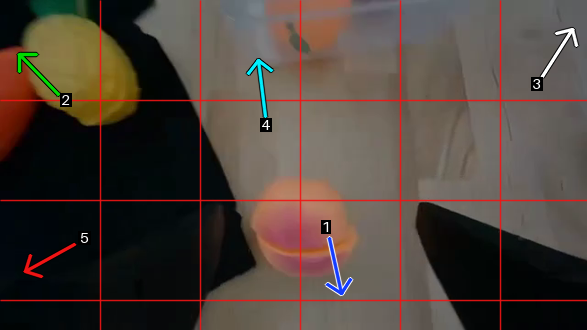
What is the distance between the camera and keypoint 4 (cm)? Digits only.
21.4
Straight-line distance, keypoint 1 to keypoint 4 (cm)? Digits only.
16.7
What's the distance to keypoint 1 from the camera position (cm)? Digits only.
18.0
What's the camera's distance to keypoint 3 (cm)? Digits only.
25.2
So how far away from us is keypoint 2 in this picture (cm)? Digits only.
16.5
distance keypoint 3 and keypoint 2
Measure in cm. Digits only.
40.5
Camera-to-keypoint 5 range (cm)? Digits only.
15.9
